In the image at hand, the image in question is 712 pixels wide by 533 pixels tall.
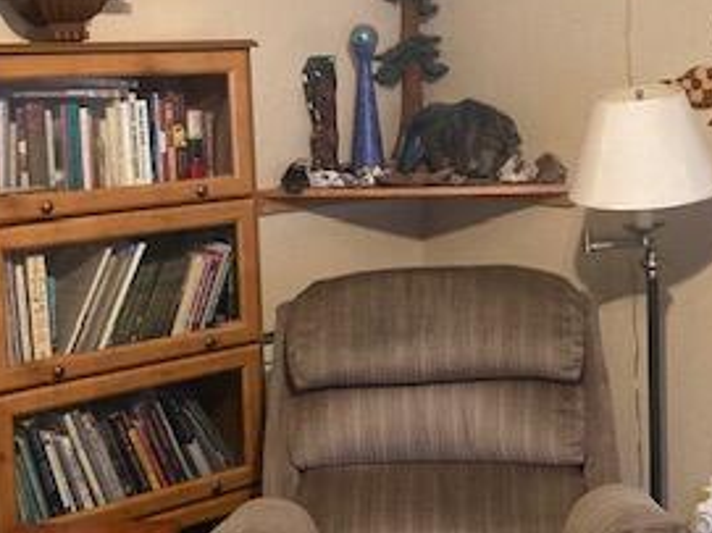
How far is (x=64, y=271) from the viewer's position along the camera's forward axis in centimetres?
284

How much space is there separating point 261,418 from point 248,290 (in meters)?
0.31

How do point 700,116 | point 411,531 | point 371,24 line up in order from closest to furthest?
point 411,531 → point 700,116 → point 371,24

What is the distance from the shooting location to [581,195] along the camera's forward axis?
9.47 feet

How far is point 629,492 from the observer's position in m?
2.55

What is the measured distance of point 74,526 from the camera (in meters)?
2.63

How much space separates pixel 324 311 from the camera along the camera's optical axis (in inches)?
115

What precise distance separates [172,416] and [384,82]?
3.80ft

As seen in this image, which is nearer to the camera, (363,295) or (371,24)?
(363,295)

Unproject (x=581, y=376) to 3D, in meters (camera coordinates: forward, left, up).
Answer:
(2.84, -0.49, -0.24)

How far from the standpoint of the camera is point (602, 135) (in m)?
2.84

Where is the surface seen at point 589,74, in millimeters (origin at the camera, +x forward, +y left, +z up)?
(3333, -605, 496)

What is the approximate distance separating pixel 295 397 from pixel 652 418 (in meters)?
0.85

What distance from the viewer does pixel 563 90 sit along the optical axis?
11.2 feet

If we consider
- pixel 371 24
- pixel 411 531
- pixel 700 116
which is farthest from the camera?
pixel 371 24

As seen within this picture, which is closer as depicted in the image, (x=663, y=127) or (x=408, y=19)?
(x=663, y=127)

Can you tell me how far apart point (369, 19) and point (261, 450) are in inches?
50.0

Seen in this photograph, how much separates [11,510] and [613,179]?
1443 millimetres

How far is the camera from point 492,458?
2.79 m

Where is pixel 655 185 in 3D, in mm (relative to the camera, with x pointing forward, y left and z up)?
(2769, -644, 175)

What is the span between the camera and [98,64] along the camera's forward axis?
9.11 feet

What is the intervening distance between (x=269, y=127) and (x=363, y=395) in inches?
36.3
